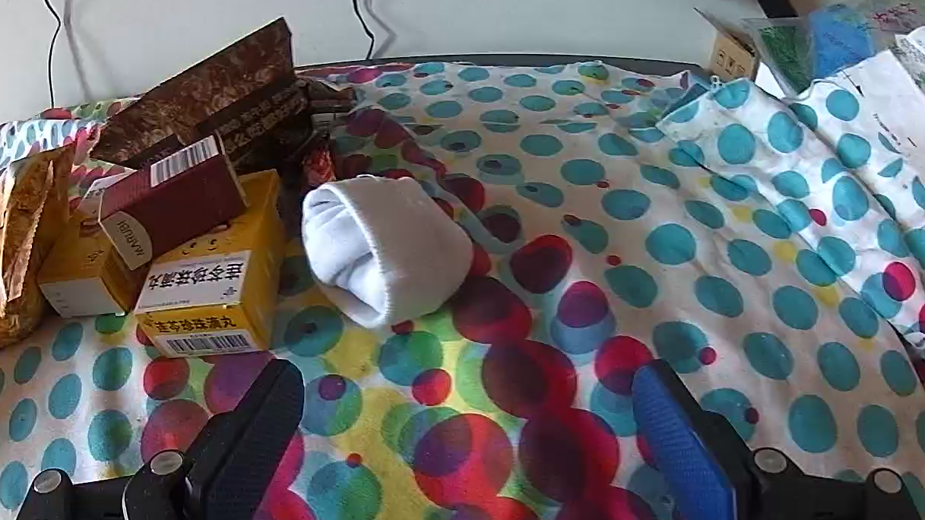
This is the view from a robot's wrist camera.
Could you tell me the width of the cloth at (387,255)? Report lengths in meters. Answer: Close to 0.055 meters.
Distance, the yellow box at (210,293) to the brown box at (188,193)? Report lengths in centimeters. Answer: Somewhere around 4.4 centimeters.
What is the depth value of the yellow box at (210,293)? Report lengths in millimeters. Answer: Roughly 151 millimeters.
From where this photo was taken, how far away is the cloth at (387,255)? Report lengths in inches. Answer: Roughly 6.0 inches from the viewpoint.
